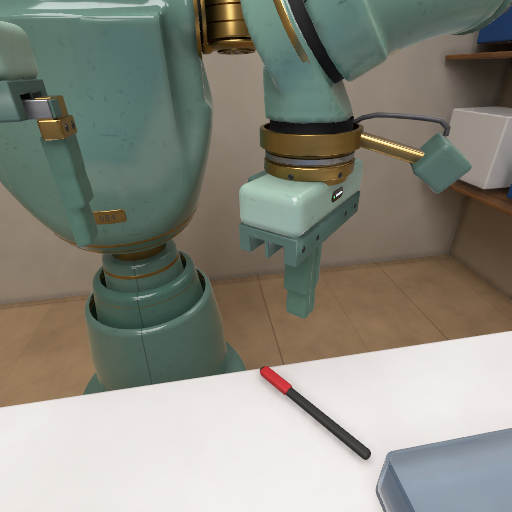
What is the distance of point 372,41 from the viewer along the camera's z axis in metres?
0.163

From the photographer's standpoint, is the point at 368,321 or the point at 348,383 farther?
the point at 368,321

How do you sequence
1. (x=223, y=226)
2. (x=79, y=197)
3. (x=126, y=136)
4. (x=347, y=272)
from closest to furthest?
(x=79, y=197) < (x=126, y=136) < (x=223, y=226) < (x=347, y=272)

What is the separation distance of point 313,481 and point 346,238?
1.625m

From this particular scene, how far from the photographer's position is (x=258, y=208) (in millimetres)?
204

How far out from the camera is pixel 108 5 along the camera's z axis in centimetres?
40.9

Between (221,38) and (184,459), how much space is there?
20.63 inches

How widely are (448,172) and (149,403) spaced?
336 millimetres

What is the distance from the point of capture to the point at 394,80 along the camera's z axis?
4.670ft

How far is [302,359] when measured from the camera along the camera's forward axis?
4.242ft

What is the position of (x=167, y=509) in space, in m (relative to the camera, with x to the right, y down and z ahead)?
(-0.070, 0.200, 0.252)

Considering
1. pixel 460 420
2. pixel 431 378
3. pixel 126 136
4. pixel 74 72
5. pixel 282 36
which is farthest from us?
pixel 126 136

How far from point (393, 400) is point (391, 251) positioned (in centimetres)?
170.9

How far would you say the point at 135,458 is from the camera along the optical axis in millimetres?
286

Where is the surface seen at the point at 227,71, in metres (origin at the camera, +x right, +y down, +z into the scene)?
(-0.116, -0.752, 1.303)

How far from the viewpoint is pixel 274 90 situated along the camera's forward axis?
0.191 metres

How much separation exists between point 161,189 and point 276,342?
98.9 cm

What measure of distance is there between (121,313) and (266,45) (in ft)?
2.151

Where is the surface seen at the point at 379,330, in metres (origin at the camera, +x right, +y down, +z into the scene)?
(0.550, 0.332, 1.423)

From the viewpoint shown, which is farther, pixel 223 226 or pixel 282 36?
pixel 223 226

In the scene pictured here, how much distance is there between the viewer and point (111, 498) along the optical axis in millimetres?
260

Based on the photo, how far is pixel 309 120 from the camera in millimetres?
188
